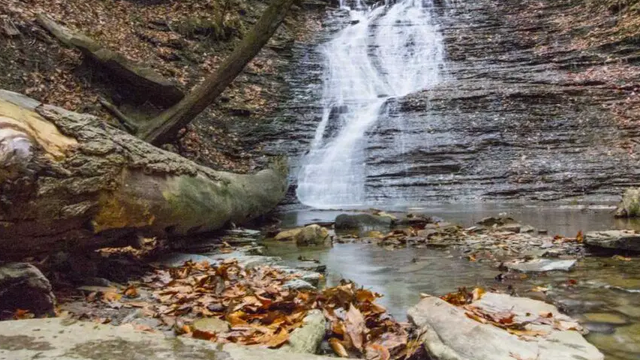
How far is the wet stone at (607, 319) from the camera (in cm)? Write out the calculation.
Edge pixels: (582, 316), (628, 320)
True span ≈ 28.3 cm
Span in pixels = √((628 − 582)² + (320 − 316)²) = 46 px
Focal length ≈ 470 px
Distance = focal length × true span ÷ span in pixels = 470 × 28.3 ÷ 46 = 289.2 cm
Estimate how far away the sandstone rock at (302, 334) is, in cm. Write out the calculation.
Edge pixels: (321, 310), (297, 352)
True span ≈ 24.1 cm
Span in pixels = √((321 − 297)² + (352 − 310)²) = 48 px
Distance = focal length × true span ÷ span in pixels = 470 × 24.1 ÷ 48 = 236.0 cm
